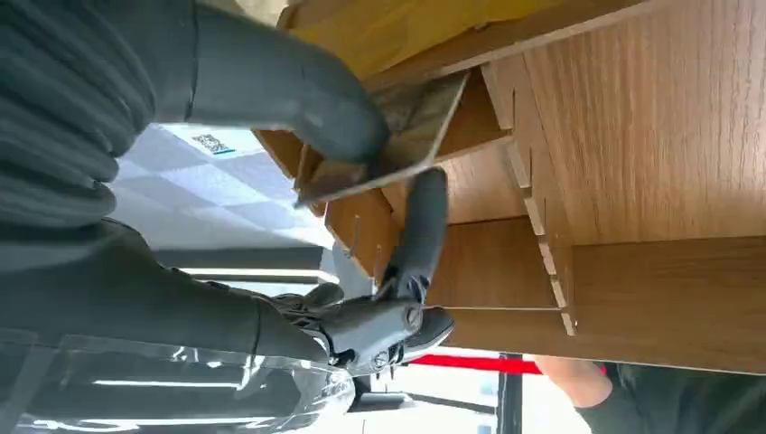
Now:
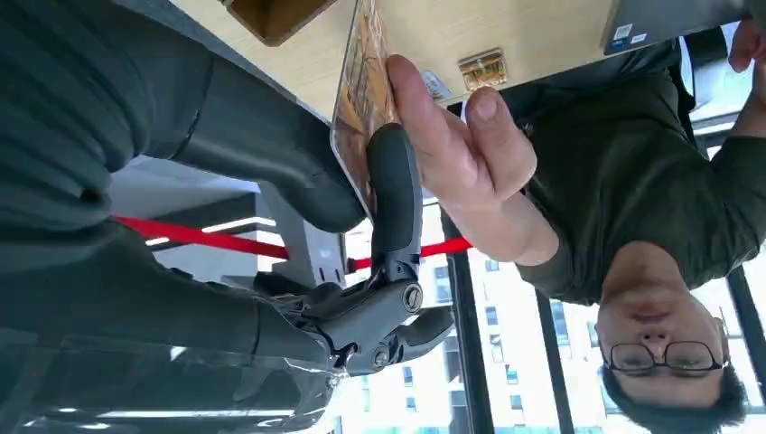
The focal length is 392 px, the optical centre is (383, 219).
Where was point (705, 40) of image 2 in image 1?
out of view
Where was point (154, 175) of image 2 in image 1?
[239, 216]
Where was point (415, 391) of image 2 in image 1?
out of view
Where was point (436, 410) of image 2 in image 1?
out of view
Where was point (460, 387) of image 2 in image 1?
out of view
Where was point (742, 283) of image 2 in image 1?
out of view
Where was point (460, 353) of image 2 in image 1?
out of view
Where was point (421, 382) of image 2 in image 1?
out of view
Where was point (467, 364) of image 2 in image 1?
out of view
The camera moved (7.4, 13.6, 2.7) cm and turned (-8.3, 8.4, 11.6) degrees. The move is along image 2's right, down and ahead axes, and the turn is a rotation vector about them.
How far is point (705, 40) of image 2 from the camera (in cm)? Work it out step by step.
In image 1: out of view, so can't triangulate
Estimated depth ≈ 68.1 cm
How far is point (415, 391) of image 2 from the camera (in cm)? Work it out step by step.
In image 1: out of view, so can't triangulate
Estimated depth ≈ 338.8 cm
